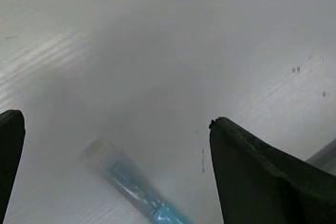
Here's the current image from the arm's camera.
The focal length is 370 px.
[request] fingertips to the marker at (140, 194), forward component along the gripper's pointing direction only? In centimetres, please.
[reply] About 4.9 centimeters along the axis.
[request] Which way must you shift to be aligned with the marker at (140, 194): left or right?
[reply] My answer: right.
